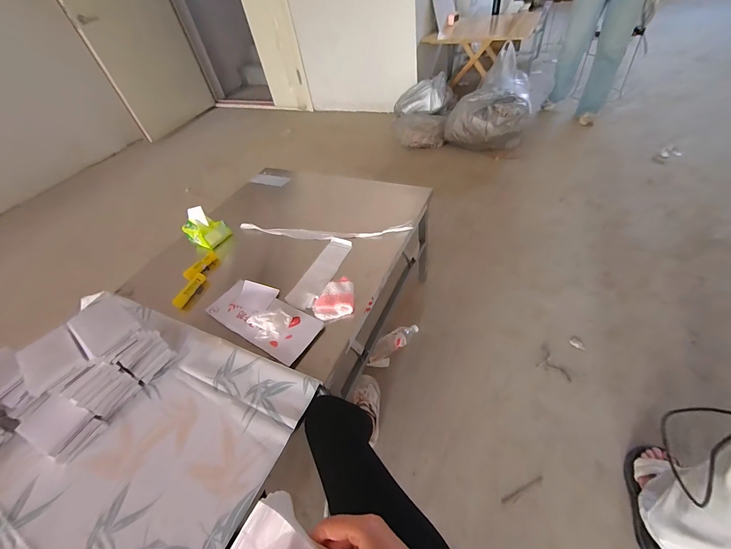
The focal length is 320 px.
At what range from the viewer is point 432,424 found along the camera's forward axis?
40.28 inches

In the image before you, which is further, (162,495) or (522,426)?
(522,426)

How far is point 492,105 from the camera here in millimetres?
2133

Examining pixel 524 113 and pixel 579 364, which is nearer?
pixel 579 364

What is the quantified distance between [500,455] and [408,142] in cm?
210.4

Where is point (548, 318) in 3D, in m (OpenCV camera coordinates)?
(0.739, 0.180, 1.274)

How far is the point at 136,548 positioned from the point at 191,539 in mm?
88

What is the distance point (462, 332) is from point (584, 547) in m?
0.705

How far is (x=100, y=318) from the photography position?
0.626 metres

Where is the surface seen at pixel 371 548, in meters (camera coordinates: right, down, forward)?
(0.006, 0.254, 0.292)

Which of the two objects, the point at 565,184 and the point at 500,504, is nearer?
the point at 500,504

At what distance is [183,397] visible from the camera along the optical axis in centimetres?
68.4

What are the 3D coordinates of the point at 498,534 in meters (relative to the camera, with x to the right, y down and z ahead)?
(0.372, 0.725, 0.879)

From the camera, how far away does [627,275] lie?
1.377 m

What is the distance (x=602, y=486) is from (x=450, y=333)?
25.17 inches

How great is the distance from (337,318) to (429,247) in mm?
913

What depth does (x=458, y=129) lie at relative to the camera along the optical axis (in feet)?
7.404

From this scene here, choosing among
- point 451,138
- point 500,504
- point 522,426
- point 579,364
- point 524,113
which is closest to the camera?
point 500,504

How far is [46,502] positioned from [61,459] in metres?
0.074

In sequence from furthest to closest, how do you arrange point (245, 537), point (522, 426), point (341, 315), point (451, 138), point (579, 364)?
point (451, 138) → point (579, 364) → point (522, 426) → point (341, 315) → point (245, 537)

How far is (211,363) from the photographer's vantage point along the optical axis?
28.85 inches

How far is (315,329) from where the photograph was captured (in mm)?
775

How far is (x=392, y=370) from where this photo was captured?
1.206 metres
